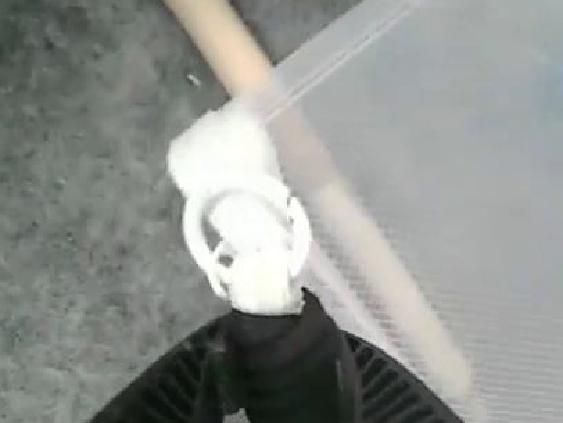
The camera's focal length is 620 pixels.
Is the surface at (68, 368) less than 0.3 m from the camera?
yes
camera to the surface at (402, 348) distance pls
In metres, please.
It's 0.158 m away.
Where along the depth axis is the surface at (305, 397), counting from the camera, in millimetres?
120 mm.
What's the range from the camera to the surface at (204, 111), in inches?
About 5.7 in from the camera.
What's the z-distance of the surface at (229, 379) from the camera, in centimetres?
Depth: 11.7 cm.
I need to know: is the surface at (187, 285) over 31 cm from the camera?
no
